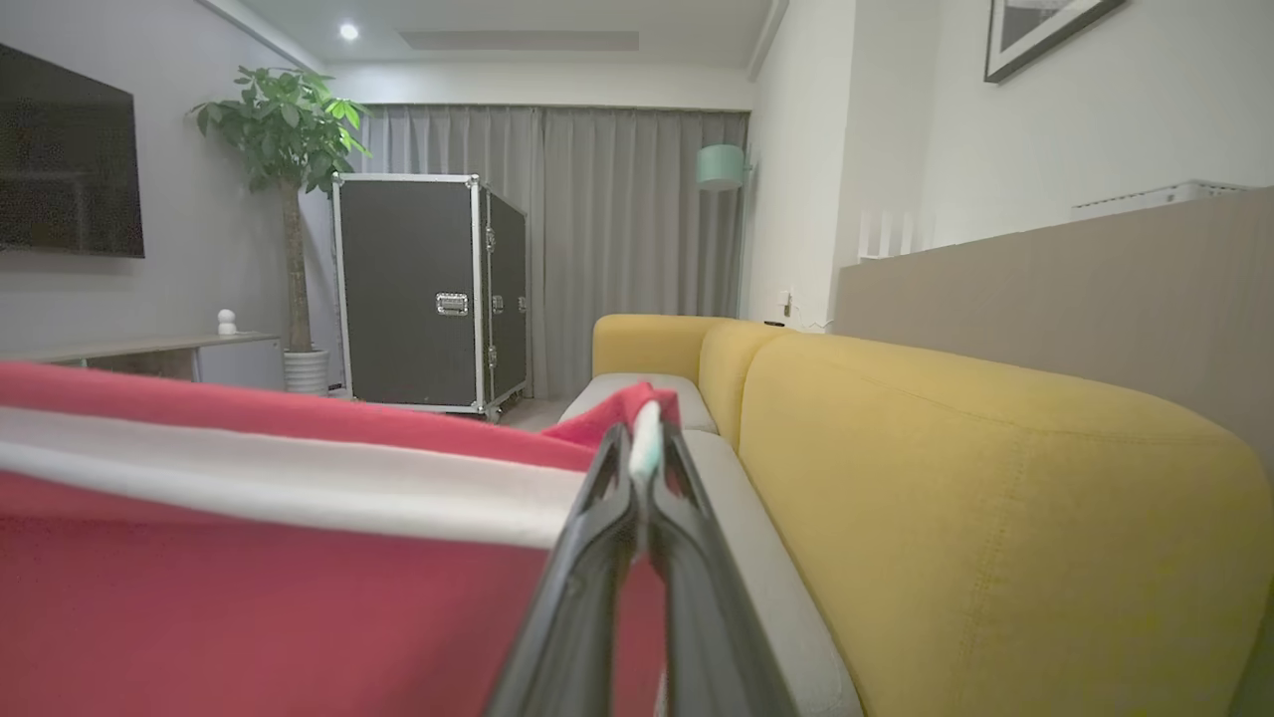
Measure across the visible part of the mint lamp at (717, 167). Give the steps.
Actual size: about 29.4 cm
Edges: (695, 167), (746, 169)
Apparent size = sqrt((746 - 695)^2 + (169 - 167)^2) = 51 px
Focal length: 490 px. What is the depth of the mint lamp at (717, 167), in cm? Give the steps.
Depth = focal length * actual size / apparent size = 490 * 29.4 / 51 = 282.5 cm
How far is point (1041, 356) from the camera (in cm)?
74.3
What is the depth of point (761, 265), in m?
2.719
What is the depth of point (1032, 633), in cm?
41.6
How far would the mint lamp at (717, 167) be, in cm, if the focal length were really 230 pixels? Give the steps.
Depth = focal length * actual size / apparent size = 230 * 29.4 / 51 = 132.6 cm
